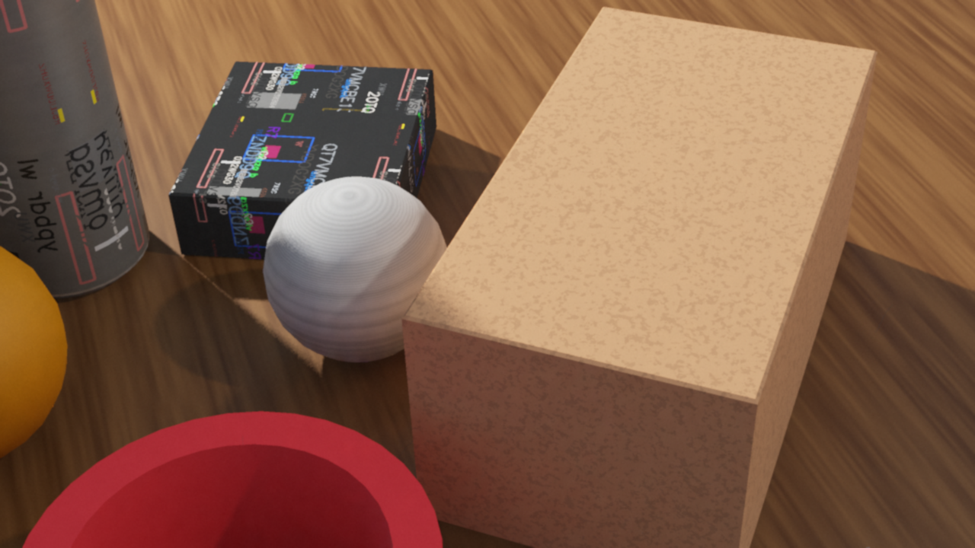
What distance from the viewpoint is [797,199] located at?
37.8 centimetres

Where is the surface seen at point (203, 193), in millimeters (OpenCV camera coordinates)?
(-94, -27, 469)

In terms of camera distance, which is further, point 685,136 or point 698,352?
point 685,136

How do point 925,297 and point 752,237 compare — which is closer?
point 752,237

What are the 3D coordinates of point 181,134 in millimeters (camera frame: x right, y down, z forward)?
(-118, -54, 544)

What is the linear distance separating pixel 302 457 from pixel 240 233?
14.4 cm

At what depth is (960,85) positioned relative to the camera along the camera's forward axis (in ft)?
1.816

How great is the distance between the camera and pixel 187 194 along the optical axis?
0.469 meters

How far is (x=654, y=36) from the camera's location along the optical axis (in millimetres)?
444

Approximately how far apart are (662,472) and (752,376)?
37 millimetres

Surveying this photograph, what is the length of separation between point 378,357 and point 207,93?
18.8 centimetres

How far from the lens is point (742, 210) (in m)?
0.374

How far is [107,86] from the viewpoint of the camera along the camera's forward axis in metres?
0.442

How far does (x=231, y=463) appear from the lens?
0.356 m

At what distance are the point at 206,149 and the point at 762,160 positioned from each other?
19.9 cm

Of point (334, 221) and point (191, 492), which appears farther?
point (334, 221)

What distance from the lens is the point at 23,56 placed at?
1.346ft
